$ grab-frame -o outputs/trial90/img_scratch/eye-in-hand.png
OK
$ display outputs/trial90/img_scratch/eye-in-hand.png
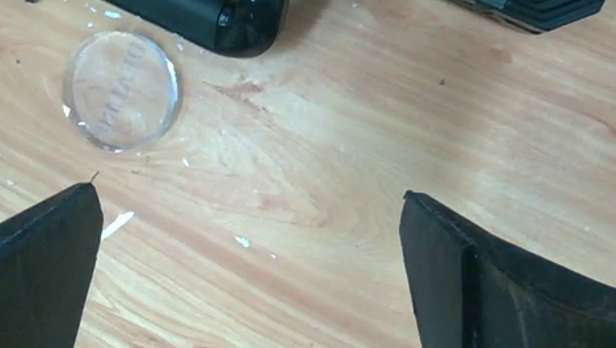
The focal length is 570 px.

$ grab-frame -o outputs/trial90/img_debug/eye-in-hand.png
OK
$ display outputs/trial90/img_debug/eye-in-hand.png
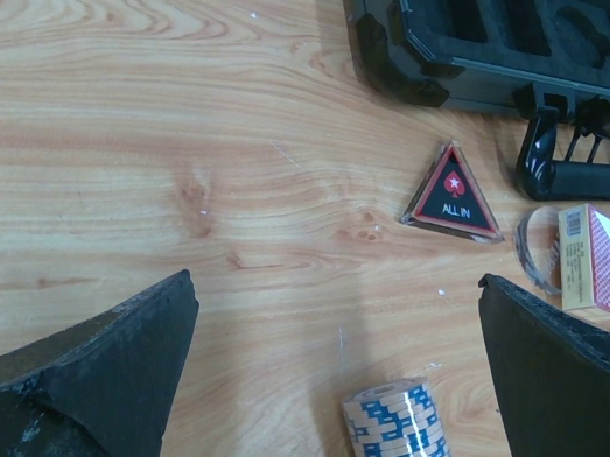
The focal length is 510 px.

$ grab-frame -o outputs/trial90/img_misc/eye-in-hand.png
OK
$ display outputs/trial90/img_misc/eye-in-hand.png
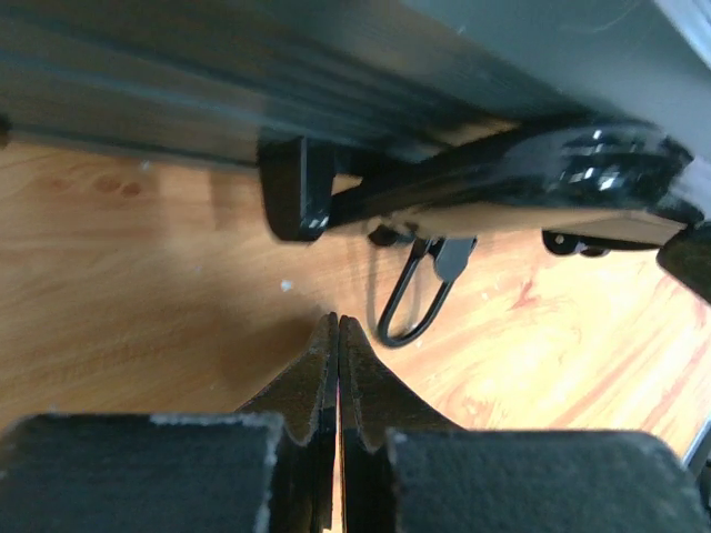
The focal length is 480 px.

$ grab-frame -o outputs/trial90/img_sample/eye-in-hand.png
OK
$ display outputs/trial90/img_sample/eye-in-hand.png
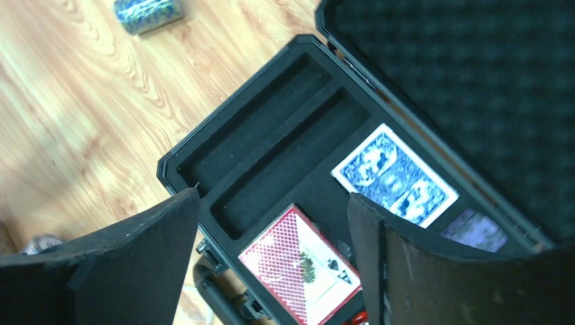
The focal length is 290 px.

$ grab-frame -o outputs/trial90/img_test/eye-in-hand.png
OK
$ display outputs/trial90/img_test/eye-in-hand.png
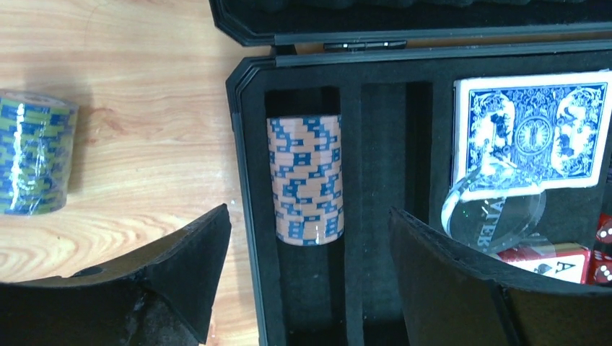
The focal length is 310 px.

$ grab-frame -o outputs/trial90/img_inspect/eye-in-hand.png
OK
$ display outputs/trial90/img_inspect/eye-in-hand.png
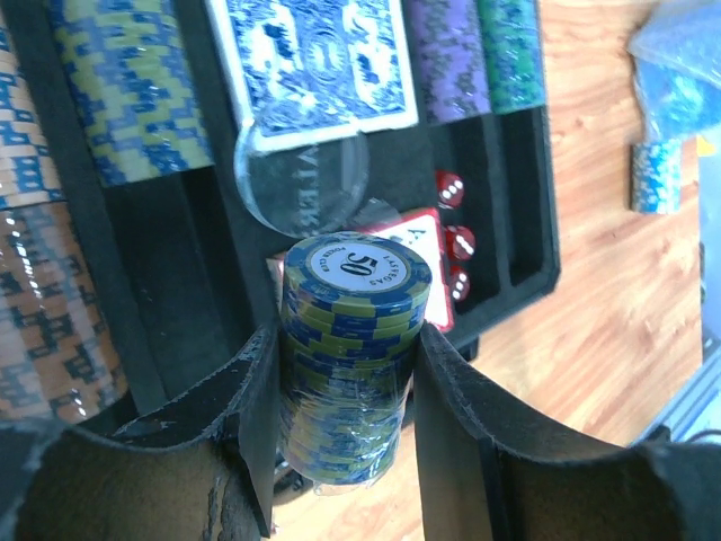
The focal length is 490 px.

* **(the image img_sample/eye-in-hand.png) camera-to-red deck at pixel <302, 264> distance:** 0.25 m
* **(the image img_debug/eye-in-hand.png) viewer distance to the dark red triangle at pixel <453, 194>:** 0.29 m
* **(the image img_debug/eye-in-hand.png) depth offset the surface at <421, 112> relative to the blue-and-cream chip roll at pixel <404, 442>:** 0.11 m
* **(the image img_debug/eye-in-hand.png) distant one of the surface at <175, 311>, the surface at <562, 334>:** The surface at <175, 311>
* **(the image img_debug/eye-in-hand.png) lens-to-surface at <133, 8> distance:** 0.25 m
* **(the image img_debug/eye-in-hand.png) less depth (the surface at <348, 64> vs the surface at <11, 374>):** The surface at <11, 374>
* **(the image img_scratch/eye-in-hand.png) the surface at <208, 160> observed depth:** 0.27 m
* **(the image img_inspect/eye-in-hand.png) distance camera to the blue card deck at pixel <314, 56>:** 0.20 m
